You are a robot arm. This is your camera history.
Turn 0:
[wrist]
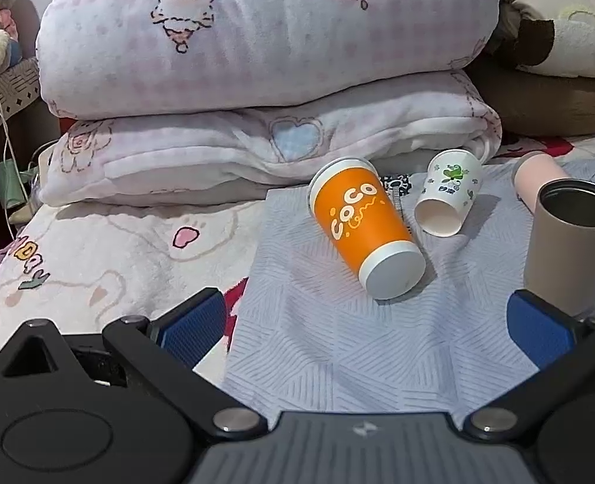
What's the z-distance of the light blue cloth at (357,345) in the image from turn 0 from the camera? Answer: 35 centimetres, roughly.
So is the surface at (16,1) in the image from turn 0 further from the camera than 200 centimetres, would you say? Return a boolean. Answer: False
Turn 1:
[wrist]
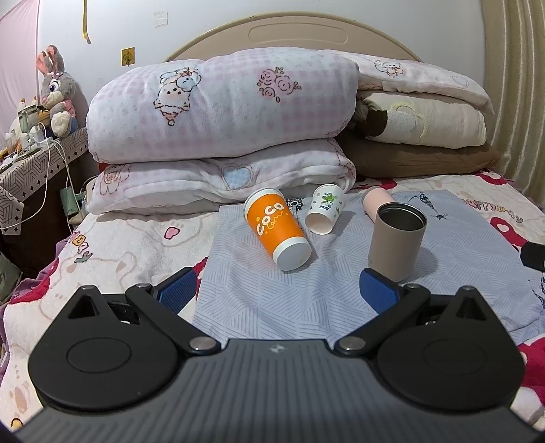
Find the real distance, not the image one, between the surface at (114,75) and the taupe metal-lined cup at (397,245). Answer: I'd say 131 centimetres.
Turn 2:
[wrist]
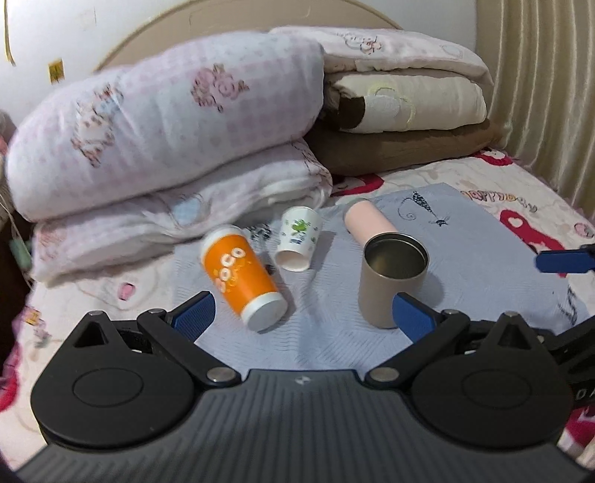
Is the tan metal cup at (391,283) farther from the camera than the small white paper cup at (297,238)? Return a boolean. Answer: False
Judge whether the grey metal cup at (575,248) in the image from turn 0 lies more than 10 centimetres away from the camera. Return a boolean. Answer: True
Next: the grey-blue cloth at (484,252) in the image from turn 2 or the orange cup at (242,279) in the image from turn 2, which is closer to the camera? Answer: The orange cup is closer.
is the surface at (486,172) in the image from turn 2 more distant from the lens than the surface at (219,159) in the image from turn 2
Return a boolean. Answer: True
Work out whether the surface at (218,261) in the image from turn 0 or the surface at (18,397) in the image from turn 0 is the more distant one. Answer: The surface at (218,261) in the image from turn 0.
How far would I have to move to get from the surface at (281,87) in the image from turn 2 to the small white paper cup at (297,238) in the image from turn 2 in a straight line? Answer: Just about 23 centimetres.
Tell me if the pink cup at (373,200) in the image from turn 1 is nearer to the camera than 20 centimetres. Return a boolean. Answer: False
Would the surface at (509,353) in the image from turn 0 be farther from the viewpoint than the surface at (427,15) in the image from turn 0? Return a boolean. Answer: False
